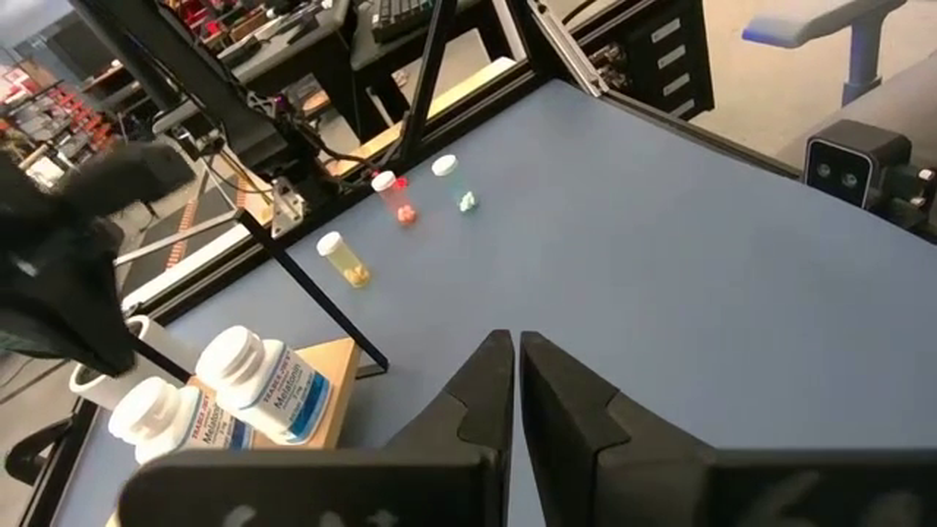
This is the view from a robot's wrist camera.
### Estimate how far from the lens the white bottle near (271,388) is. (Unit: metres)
0.305 metres

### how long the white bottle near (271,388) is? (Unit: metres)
0.090 metres

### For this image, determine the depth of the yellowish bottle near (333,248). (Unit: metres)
0.479 metres

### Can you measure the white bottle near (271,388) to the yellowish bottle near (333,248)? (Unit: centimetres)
20.0 centimetres

